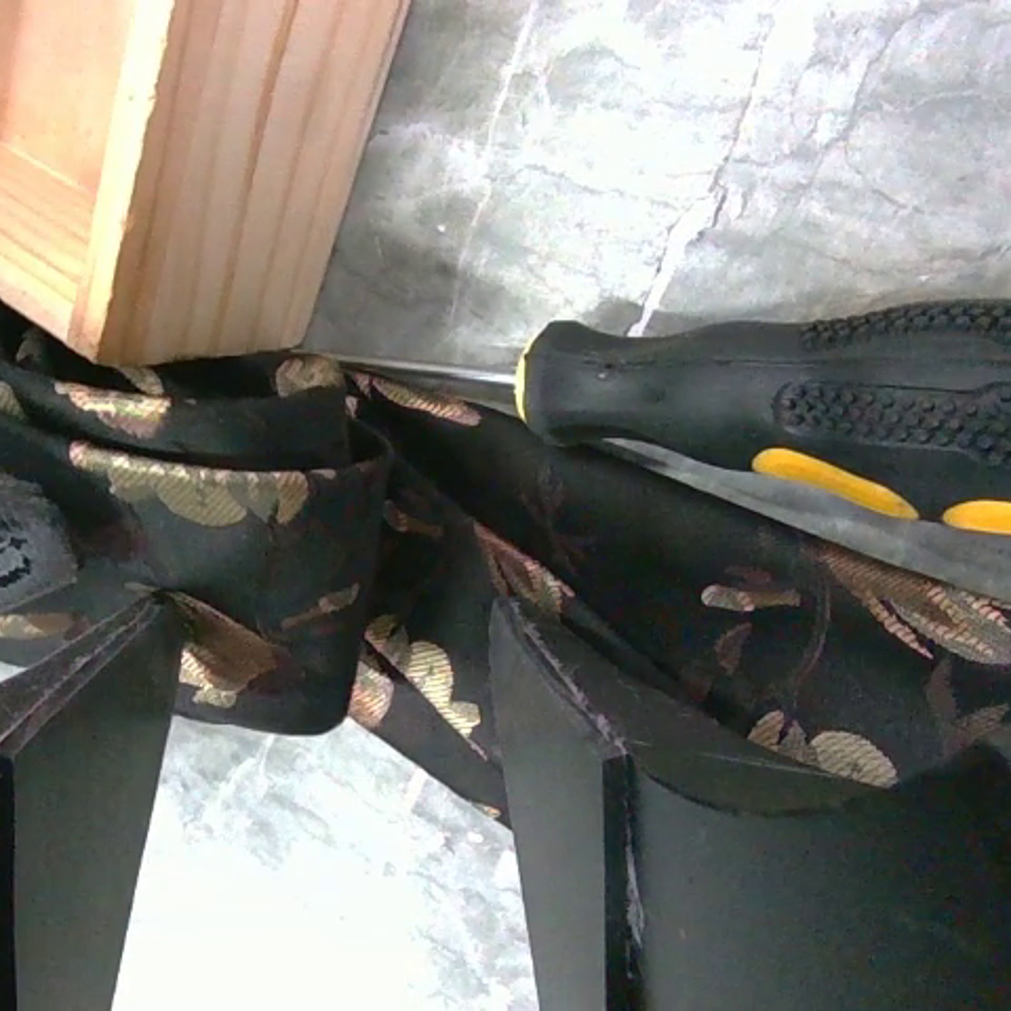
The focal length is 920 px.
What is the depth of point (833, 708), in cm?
12.5
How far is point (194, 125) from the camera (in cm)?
12.5
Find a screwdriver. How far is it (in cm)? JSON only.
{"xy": [1001, 415], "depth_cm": 9.1}
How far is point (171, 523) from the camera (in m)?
0.13
